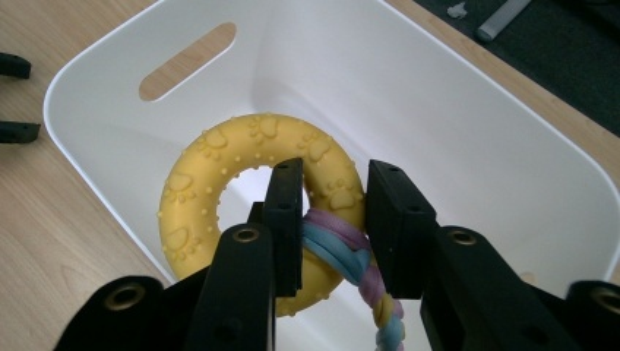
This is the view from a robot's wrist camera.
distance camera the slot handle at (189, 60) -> 0.337 m
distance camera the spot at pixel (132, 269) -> 0.264 m
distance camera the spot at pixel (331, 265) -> 0.094 m
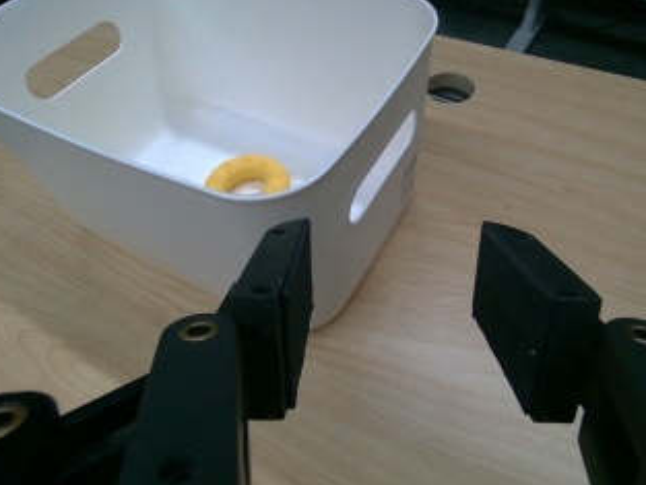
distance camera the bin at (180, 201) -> 0.204 m
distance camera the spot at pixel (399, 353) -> 0.288 m
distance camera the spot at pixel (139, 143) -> 0.407 m
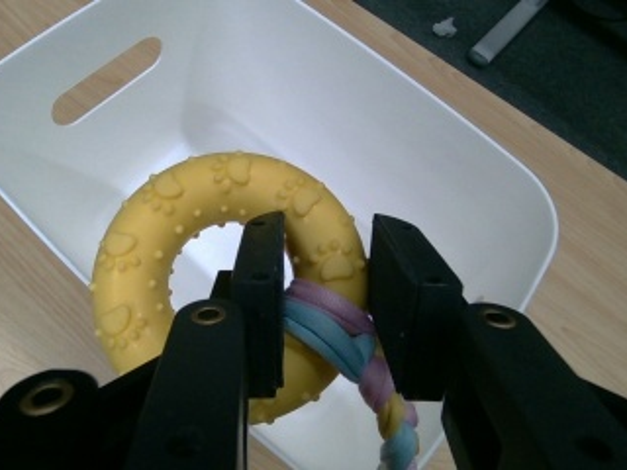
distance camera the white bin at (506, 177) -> 0.225 m
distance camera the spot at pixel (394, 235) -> 0.094 m
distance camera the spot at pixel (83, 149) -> 0.272 m
